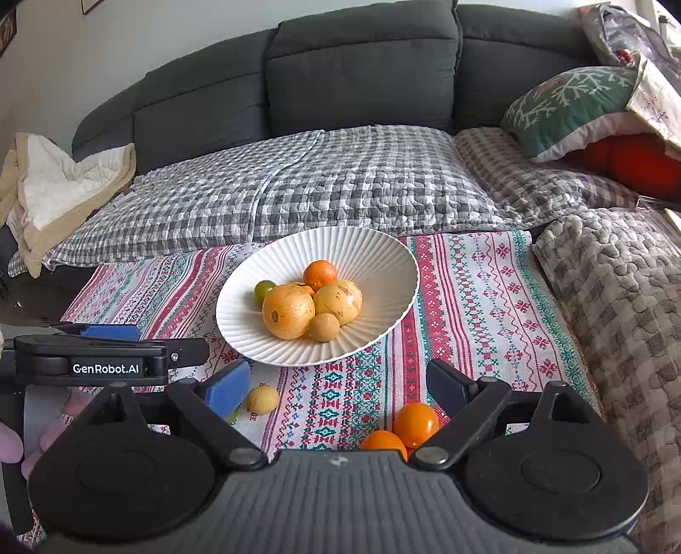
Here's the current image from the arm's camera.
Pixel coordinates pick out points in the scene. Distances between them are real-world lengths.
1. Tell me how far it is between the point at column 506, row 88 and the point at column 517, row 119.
The distance is about 29.8 cm.
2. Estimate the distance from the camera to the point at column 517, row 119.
Close to 46.1 cm.
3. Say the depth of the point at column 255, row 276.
Its depth is about 36.6 cm.
